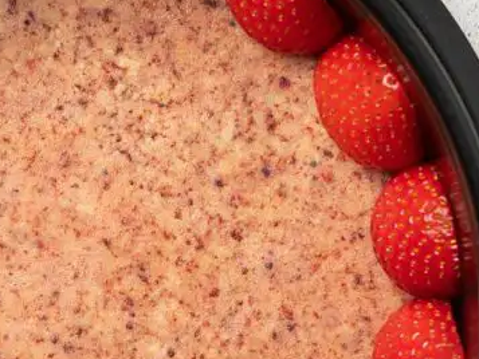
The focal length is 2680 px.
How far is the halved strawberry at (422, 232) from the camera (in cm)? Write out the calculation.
Edge pixels: (406, 170), (431, 299)
Physical size ≈ 3.3 cm
Apparent size = sqrt((431 - 406)^2 + (299 - 170)^2) = 131 px
Depth = focal length * physical size / apparent size = 2680 * 3.3 / 131 = 67.5 cm
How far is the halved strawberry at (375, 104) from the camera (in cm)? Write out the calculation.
Edge pixels: (330, 48), (402, 171)
Physical size ≈ 3.5 cm
Apparent size = sqrt((402 - 330)^2 + (171 - 48)^2) = 143 px
Depth = focal length * physical size / apparent size = 2680 * 3.5 / 143 = 65.6 cm
